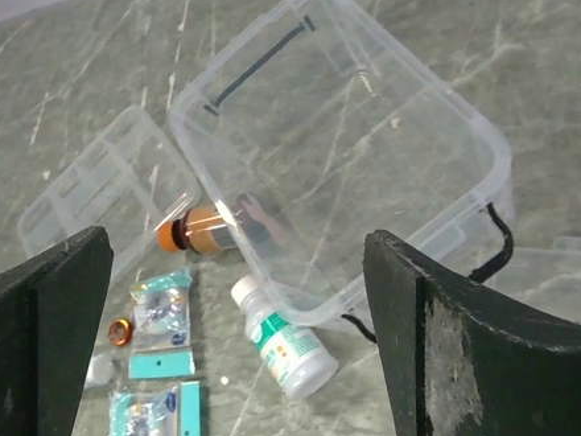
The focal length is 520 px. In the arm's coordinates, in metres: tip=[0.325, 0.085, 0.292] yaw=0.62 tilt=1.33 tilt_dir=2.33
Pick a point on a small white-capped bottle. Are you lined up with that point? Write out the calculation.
Small white-capped bottle: pixel (292, 352)
Spot straight below the gripper: (439, 333)
Offset right in the image ≈ -0.098 m
Offset up in the image ≈ -0.013 m
Image right, in the arm's axes = (cos(yaw), sin(yaw)) = (cos(0.62), sin(0.62)) = (0.814, 0.581)
Image up, in the arm's axes = (-sin(yaw), cos(yaw)) = (-0.581, 0.814)
Move = offset right * image right + offset up * image up = -0.098 * (0.814, 0.581) + (-0.013) * (-0.581, 0.814) = (-0.072, -0.068) m
New position = tip + move = (0.325, 0.085) + (-0.072, -0.068) = (0.253, 0.017) m
Length of the move = sqrt((-0.072)^2 + (-0.068)^2) = 0.099 m
Lined up (within 0.02 m)? 0.099 >= 0.02, so no
